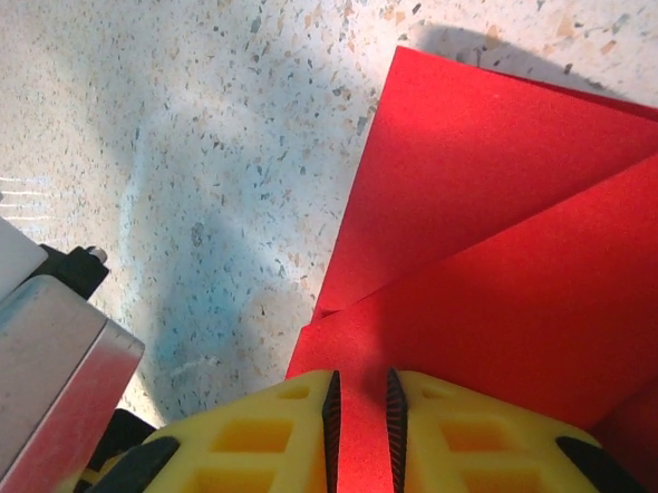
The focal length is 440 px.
**Relative move from jaws to the paper at pixel (502, 271)? A rough figure will do.**
right 2 cm / up 3 cm / back 0 cm

